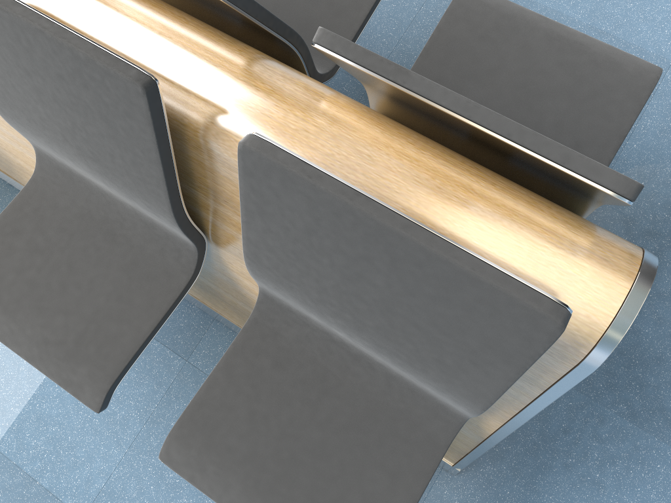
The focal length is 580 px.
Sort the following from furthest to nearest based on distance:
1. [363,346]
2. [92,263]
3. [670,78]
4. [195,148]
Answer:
[670,78], [92,263], [363,346], [195,148]

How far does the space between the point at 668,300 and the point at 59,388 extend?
1.69 meters

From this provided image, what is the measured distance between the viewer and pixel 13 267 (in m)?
1.33

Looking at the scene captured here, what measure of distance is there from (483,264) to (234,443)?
2.30 ft

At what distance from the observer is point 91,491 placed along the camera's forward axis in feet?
5.18

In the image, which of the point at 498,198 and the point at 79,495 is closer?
the point at 498,198

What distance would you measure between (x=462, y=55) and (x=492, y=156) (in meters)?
0.36

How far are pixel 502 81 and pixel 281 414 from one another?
88cm

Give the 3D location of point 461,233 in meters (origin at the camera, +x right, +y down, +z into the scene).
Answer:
(0.18, -0.03, 0.84)

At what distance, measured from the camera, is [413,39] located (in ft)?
5.95

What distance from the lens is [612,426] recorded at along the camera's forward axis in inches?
58.1

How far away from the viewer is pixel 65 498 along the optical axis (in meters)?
1.58

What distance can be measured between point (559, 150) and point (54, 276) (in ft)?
3.62

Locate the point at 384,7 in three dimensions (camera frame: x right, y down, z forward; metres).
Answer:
(0.16, -0.78, 1.85)

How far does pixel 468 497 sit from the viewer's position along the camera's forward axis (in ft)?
4.83

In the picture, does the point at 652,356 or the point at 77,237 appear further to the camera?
the point at 652,356

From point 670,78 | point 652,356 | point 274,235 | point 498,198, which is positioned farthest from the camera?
point 670,78

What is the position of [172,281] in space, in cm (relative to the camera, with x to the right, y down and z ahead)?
(-37, 7, 130)

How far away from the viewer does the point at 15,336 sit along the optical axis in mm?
1287

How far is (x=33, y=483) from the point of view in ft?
5.25

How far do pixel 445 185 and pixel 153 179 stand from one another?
511mm

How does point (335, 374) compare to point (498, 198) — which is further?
point (335, 374)

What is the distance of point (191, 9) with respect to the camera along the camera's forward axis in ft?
4.31
